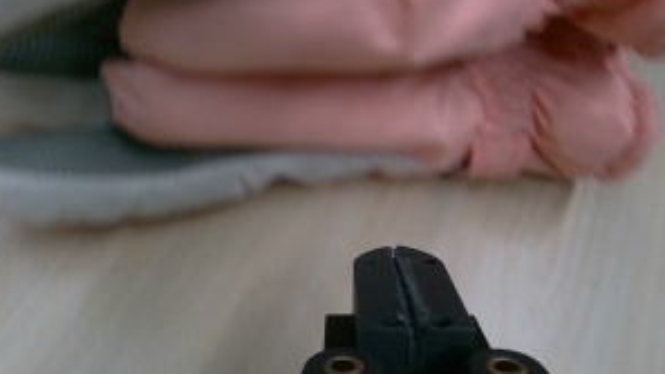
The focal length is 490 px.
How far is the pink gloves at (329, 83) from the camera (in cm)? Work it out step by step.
Physical size ≈ 16.5 cm
Edges: (106, 83), (641, 83)
Apparent size = 641 − 106 = 535 px
Depth = focal length × physical size / apparent size = 490 × 16.5 / 535 = 15.1 cm
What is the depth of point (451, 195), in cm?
17.6
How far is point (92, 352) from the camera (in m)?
0.13
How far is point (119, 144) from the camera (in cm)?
13.7
